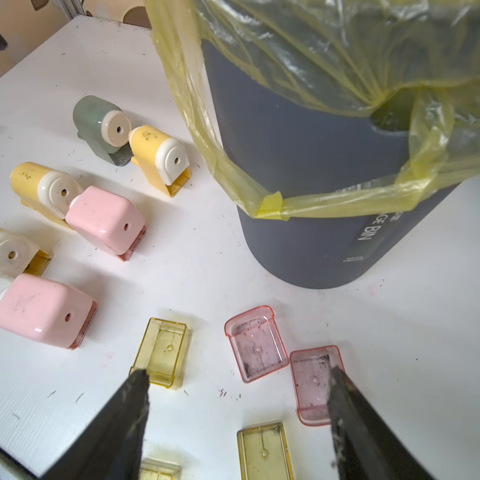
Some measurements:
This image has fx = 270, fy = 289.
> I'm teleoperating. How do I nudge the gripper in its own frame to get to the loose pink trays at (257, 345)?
right by 0.8 inches, down by 5.9 inches, forward by 6.2 inches
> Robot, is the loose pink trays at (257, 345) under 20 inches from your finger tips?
yes
